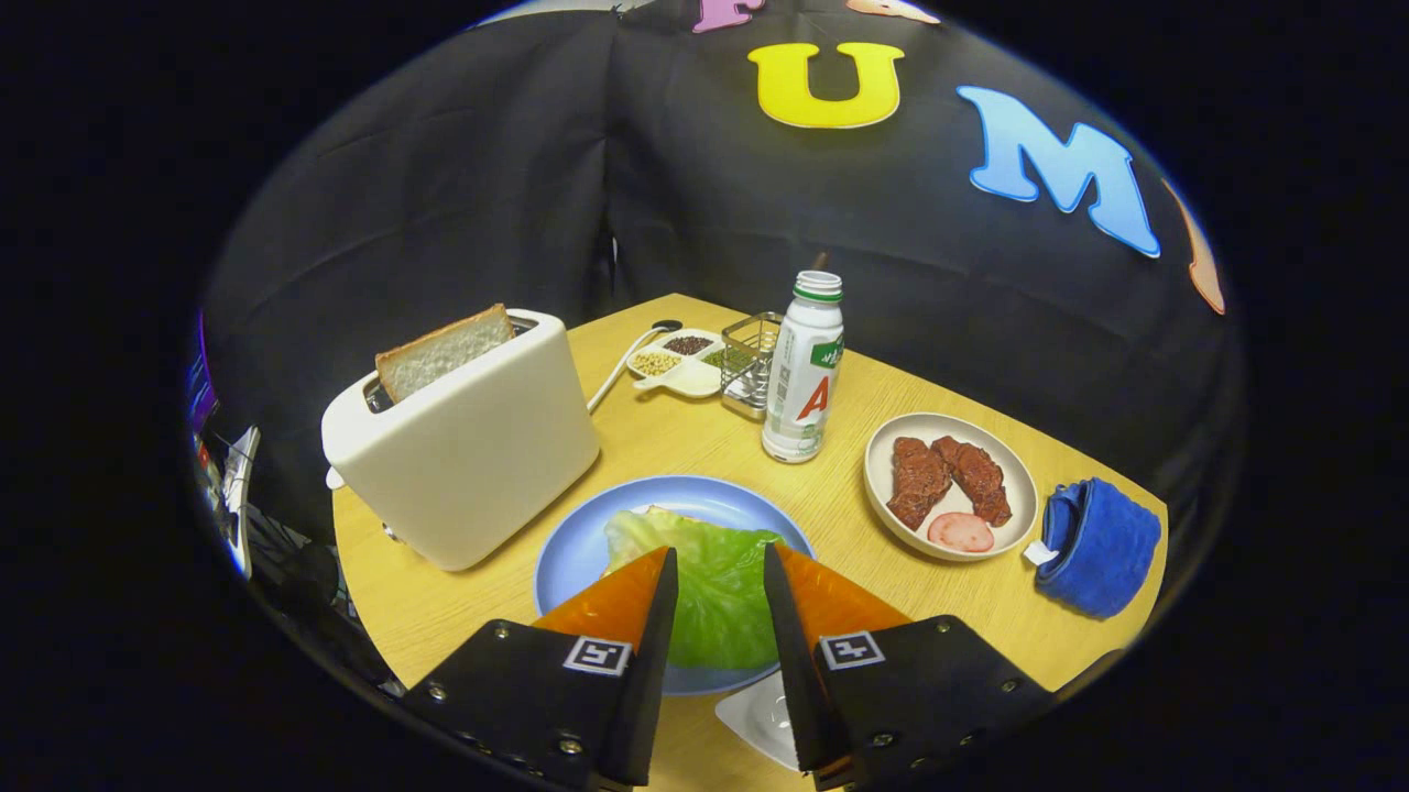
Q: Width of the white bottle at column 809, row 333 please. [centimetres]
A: 5.8 centimetres.
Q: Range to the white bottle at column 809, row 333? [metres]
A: 0.278 metres.
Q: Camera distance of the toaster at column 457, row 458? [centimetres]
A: 19.4 centimetres.
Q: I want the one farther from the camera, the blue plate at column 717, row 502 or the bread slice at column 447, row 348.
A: The blue plate.
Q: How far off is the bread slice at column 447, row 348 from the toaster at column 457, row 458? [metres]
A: 0.087 metres.
